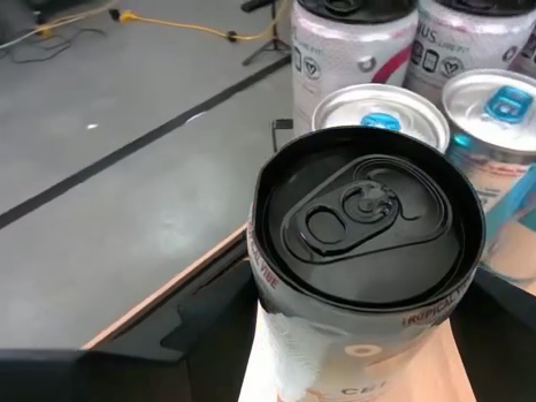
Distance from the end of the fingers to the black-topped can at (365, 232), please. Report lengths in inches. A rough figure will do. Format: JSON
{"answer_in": 1}
